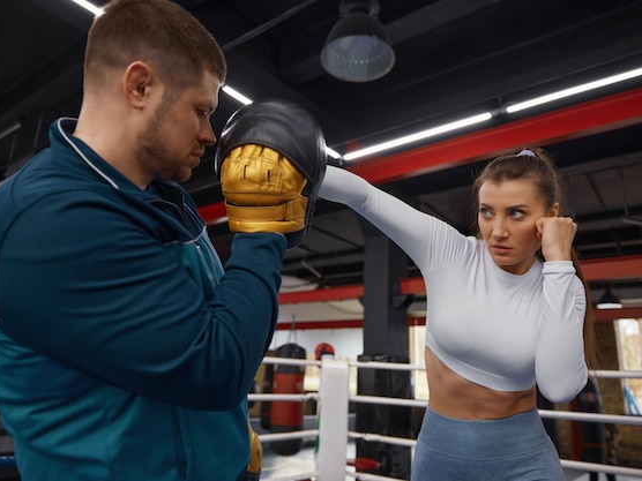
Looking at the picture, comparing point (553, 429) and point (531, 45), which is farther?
point (553, 429)

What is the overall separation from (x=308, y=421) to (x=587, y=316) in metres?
9.58

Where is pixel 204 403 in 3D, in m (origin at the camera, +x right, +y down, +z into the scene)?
(-0.15, 0.20, 0.61)

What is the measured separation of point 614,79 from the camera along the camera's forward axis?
356 centimetres

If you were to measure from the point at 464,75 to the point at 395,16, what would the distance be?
42.6 inches

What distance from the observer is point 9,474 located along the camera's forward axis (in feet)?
13.7

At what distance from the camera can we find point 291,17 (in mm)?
4046

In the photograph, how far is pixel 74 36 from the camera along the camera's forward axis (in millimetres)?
4276

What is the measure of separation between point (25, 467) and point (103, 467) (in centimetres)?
14

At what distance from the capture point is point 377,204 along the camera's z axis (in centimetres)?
140

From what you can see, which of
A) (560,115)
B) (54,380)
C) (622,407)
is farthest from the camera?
(622,407)

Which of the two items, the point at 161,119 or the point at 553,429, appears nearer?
the point at 161,119

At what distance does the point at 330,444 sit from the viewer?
2.64m

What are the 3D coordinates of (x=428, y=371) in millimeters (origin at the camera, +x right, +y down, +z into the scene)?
(336, 409, 1506)

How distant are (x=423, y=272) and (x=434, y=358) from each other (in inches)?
10.4

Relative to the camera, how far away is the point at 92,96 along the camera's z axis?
2.53ft

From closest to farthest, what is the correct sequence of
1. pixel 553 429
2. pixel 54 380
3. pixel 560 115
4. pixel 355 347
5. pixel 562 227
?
pixel 54 380
pixel 562 227
pixel 560 115
pixel 553 429
pixel 355 347

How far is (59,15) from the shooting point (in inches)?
129

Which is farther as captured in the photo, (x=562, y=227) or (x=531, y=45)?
(x=531, y=45)

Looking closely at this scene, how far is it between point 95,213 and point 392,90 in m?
4.66

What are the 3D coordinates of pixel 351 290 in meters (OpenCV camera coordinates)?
(0.50, 0.81, 7.93)

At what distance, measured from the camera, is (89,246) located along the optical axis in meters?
0.58

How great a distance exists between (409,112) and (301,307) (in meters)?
9.87
